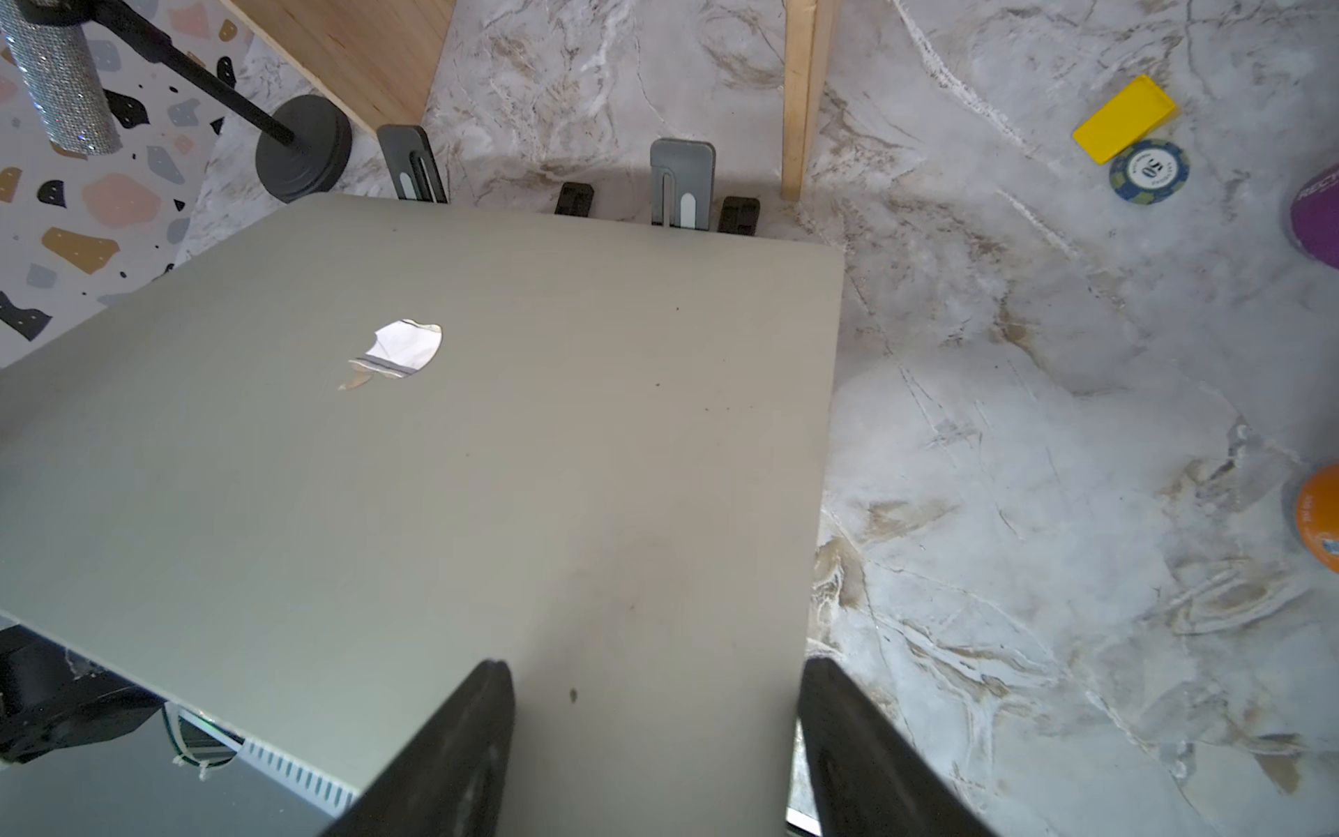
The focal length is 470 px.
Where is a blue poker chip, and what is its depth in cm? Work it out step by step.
Position in the image: (1151, 169)
Edges: (1132, 145), (1166, 198)
Size in pixels = sqrt((1166 - 1132)**2 + (198 - 145)**2) = 63 px
Real size ~ 4.0 cm
Distance from the camera = focal length * real size / size in pixels = 470 * 4.0 / 63 = 29.8 cm
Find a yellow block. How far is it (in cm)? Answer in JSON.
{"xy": [1141, 106], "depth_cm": 30.2}
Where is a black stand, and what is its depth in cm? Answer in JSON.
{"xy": [304, 146], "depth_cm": 48.8}
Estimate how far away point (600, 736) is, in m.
0.092
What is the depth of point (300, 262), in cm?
22.3
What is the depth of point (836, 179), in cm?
36.6
